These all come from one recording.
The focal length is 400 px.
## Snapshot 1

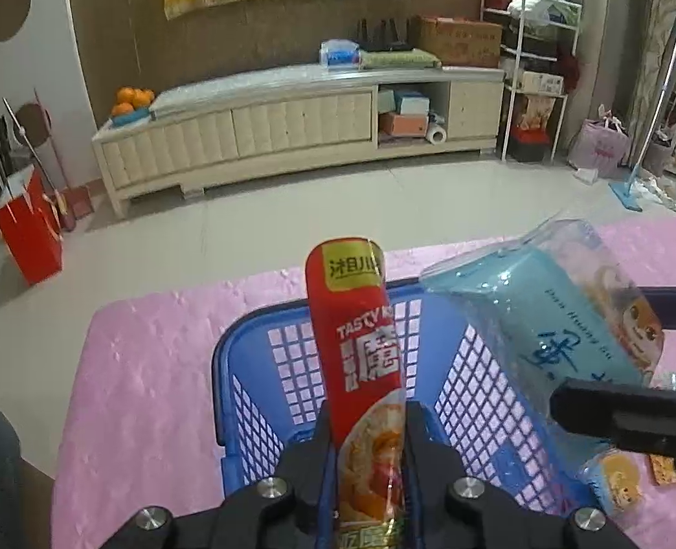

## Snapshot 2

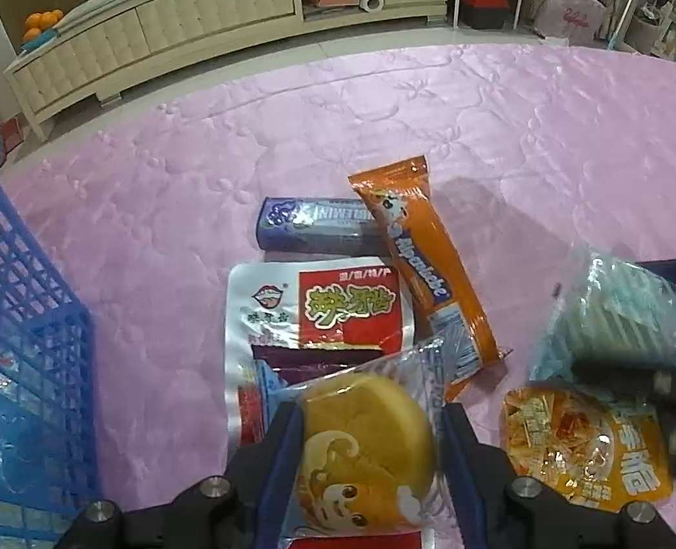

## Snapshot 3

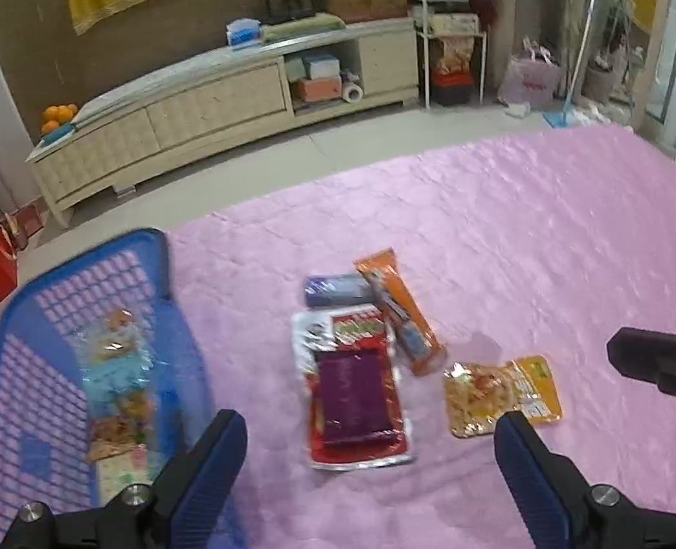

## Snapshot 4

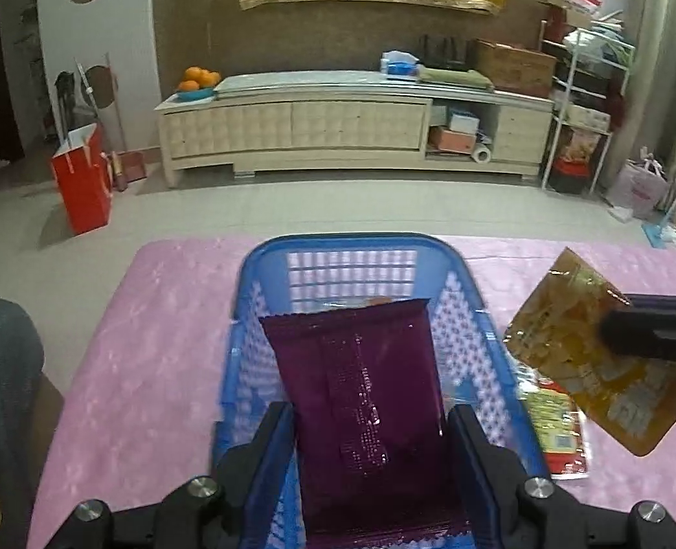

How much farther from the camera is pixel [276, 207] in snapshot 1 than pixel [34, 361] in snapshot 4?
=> 90 centimetres
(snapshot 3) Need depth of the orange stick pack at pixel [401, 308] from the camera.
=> 32 centimetres
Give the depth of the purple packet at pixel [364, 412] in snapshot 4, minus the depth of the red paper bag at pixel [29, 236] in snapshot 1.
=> -102 centimetres
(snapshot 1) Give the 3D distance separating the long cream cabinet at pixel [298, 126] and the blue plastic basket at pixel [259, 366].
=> 137 centimetres
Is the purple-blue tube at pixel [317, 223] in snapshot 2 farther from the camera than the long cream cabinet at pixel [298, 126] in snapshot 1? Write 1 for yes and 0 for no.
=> 0
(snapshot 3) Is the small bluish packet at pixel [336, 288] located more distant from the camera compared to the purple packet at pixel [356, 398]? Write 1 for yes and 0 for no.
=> 1
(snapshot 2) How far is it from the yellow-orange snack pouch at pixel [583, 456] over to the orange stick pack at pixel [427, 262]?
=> 11 centimetres
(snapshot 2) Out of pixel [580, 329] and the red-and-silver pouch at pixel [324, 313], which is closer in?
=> Pixel [580, 329]
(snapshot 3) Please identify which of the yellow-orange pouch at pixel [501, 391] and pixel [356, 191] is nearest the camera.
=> The yellow-orange pouch at pixel [501, 391]
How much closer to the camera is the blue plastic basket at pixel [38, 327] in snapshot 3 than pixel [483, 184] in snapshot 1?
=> 125 centimetres
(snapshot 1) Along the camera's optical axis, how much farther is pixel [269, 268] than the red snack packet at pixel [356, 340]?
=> 110 centimetres
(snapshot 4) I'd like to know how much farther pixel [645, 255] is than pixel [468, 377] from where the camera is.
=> 28 centimetres
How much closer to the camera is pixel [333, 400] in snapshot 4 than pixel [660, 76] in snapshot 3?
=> 109 centimetres
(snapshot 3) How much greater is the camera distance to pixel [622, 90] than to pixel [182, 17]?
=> 41 centimetres
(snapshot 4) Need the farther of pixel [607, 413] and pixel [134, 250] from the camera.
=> Pixel [134, 250]
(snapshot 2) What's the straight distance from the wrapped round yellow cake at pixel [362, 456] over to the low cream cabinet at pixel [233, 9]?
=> 148 centimetres
